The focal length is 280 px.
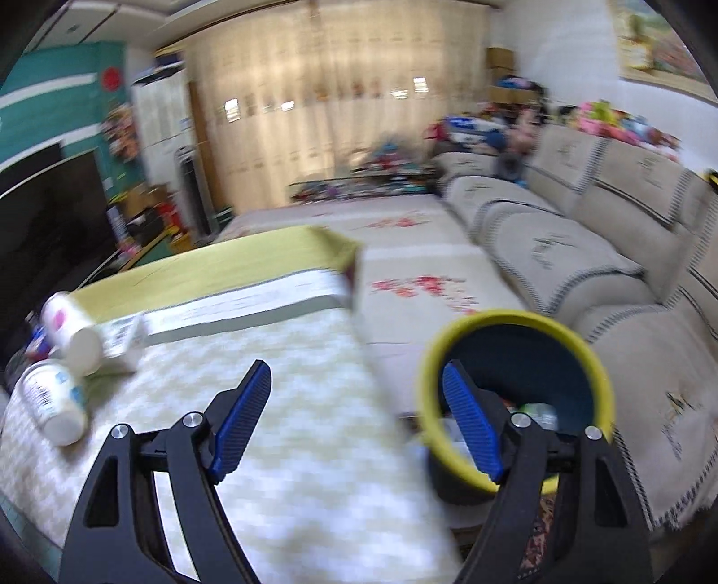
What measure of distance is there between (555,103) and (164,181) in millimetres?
3318

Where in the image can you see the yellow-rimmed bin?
(516,317)

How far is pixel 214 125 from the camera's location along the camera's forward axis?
84.22 inches

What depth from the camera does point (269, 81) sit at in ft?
6.471

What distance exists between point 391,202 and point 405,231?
2.002 feet

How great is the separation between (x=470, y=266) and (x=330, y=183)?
167.7cm

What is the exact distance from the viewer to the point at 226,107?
2.053m

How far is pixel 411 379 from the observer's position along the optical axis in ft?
2.656

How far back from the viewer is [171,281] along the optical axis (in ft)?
1.127

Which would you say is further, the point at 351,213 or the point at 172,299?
the point at 351,213

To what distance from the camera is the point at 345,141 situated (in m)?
2.455

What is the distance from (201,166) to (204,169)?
0.066 metres

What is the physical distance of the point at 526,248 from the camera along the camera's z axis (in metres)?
0.940

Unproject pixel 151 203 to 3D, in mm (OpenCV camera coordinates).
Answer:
(-1693, -753, 1719)

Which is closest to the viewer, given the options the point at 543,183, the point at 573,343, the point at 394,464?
the point at 394,464

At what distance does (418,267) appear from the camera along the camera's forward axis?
1.316 meters

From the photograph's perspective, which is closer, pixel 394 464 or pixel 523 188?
pixel 394 464

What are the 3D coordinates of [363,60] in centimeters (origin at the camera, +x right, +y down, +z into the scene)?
(6.5, -219.0, 188.9)
